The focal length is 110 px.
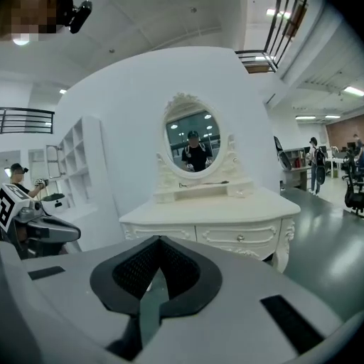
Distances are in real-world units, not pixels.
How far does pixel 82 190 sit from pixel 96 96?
1437 millimetres

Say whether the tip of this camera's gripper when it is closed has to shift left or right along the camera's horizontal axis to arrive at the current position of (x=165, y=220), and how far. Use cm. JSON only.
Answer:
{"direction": "left", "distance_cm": 5.8}

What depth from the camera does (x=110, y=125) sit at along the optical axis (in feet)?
3.198

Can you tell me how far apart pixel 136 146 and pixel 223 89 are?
89.5 cm

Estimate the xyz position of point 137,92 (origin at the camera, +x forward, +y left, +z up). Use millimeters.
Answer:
(834, 414, 909)

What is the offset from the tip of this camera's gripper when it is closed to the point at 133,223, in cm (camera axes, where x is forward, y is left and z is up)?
(46.5, 25.3, -19.7)

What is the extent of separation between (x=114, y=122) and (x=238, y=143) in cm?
124.0

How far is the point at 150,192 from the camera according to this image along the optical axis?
95.9 centimetres

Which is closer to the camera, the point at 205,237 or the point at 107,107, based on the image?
the point at 205,237

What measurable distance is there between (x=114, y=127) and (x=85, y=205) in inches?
47.85

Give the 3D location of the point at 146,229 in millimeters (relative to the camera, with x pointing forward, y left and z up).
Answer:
(551, 191, -267)

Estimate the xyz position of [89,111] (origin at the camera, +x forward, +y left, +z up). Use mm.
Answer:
(1030, 1296, 1035)

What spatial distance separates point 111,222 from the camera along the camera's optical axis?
1.051 metres

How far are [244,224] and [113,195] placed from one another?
4.199 ft

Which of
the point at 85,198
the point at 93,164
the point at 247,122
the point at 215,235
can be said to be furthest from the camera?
the point at 85,198

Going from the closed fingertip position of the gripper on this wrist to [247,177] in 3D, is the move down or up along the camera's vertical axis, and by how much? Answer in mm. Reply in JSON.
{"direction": "up", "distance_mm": 84}

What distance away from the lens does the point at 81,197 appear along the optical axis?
119.0 cm

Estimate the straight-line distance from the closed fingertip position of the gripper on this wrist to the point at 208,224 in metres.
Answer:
0.420

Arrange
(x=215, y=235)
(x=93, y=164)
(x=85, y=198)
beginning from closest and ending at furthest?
(x=215, y=235)
(x=93, y=164)
(x=85, y=198)

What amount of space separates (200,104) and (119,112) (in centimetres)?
85.3

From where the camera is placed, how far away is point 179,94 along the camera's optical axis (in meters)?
0.719

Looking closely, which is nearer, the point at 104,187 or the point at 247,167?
the point at 247,167

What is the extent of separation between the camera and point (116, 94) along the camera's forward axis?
89.3 cm

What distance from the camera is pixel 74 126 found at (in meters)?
0.838

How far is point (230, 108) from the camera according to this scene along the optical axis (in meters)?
0.692

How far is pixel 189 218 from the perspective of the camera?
0.518 meters

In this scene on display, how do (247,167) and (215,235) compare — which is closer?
(215,235)
